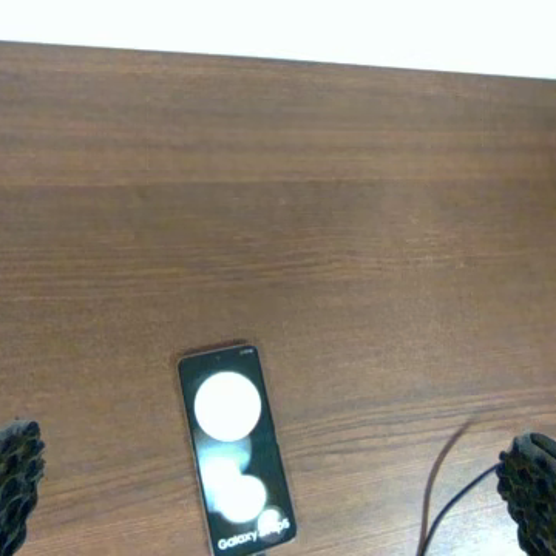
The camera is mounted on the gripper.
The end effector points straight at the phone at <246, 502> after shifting 3.0 cm to the left and 27.2 cm down.
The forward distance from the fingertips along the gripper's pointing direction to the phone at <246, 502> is 21.6 cm.
